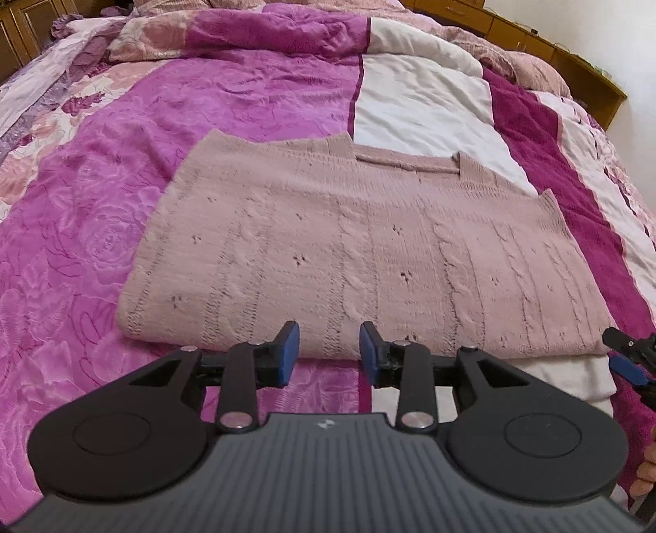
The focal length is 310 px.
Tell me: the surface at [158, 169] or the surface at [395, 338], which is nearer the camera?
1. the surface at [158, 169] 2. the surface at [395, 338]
2.

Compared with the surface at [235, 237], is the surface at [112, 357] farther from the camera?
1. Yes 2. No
2.

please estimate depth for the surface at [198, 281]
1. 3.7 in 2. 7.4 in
2.

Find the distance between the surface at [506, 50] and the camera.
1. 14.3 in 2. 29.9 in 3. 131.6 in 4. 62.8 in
4.

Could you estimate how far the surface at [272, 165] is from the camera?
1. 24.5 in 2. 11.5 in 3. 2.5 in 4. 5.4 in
2.

